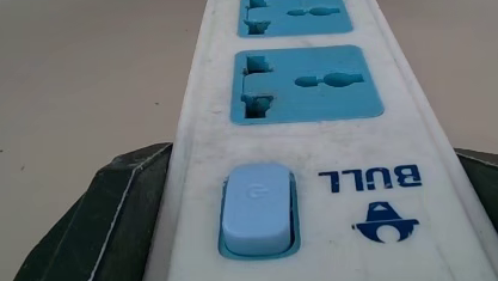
Measure the width of the blue switch from the image.
Answer: ~1.1 centimeters
What distance is the blue switch from the camera at?
Answer: ~6.9 centimeters
How far back from the lens is the power strip?
Answer: ~7.2 centimeters
